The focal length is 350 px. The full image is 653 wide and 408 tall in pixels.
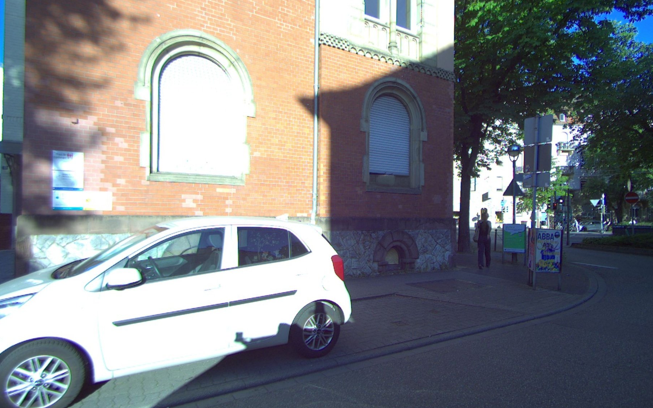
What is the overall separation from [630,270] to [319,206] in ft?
30.0

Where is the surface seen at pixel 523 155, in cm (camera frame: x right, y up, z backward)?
(454, 106, -811)

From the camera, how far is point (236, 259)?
3539 mm

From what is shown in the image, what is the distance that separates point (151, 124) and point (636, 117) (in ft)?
71.9

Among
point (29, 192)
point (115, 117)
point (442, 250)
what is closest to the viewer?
point (29, 192)

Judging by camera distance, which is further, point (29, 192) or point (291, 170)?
point (291, 170)

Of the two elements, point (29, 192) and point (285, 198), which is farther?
point (285, 198)

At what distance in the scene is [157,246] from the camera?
3.34 m

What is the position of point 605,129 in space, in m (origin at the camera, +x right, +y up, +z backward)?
(13.81, 3.53, -17.36)

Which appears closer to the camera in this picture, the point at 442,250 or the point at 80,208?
the point at 80,208

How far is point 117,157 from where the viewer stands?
622cm

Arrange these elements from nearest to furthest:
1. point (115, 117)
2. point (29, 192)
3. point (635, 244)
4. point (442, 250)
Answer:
point (29, 192) < point (115, 117) < point (442, 250) < point (635, 244)

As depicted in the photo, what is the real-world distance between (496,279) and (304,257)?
6.01 m

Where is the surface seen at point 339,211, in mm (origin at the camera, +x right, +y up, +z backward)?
(300, -162, -8213)

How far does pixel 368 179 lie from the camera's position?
8.94 meters

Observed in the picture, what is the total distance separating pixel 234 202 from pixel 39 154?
3.17 metres

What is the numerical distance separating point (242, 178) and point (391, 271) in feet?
13.9

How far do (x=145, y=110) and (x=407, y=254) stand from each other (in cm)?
663

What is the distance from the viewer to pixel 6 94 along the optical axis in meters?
11.3

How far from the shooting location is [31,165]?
222 inches

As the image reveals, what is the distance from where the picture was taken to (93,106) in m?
6.05

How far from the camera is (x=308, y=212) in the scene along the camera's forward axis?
8.07m

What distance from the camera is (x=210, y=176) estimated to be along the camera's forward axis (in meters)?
7.07
